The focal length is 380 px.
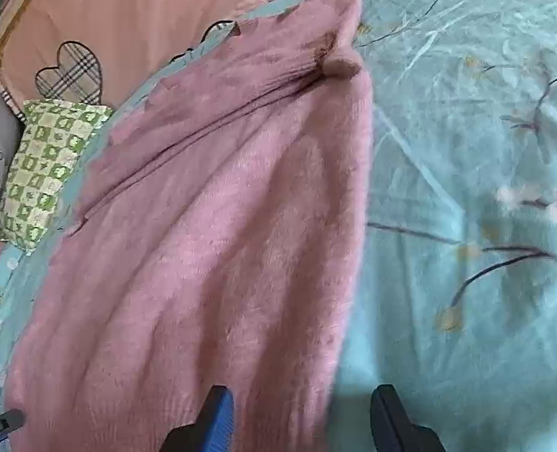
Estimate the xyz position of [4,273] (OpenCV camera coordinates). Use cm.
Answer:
(-61.5, 7.2, 68.4)

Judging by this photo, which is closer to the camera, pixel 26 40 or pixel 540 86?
pixel 540 86

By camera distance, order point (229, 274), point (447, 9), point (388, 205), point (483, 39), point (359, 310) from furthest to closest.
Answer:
point (447, 9) → point (483, 39) → point (229, 274) → point (388, 205) → point (359, 310)

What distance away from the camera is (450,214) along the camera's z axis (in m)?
0.135

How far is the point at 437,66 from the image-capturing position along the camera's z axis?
0.743ft

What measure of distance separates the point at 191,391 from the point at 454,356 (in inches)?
4.75

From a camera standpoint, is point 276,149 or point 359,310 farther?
point 276,149

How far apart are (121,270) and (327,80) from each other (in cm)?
23.8

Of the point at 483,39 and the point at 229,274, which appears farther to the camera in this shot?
the point at 483,39

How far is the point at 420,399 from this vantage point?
0.099 m

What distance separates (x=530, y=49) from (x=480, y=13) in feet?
0.330

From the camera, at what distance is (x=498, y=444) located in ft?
0.254

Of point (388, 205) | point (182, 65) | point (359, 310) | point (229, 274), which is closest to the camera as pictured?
point (359, 310)

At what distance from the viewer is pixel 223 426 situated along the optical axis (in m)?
0.098

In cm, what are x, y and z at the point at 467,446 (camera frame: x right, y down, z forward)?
(5.3, 6.0, 8.3)

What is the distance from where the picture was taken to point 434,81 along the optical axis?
214 mm

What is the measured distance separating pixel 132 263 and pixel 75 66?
64.5 centimetres

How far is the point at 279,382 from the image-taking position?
12.9cm

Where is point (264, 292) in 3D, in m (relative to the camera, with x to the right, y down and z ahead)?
(-0.006, 0.029, 0.165)

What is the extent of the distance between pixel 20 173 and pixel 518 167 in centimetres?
92.5

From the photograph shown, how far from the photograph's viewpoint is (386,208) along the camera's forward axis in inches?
6.22

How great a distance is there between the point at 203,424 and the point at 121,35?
764 millimetres

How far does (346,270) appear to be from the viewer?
142 millimetres
